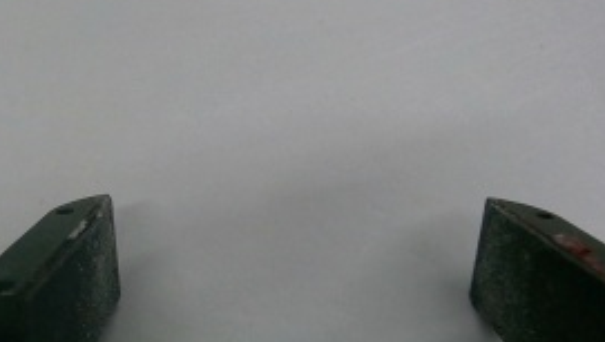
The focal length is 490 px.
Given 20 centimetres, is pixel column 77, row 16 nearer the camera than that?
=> yes
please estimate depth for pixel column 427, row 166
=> 12.8 centimetres
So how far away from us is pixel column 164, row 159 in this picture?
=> 12.2 centimetres
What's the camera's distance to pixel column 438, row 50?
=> 14.9 centimetres
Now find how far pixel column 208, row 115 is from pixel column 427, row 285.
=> 7.0 centimetres
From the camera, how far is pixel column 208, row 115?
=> 13.0 centimetres
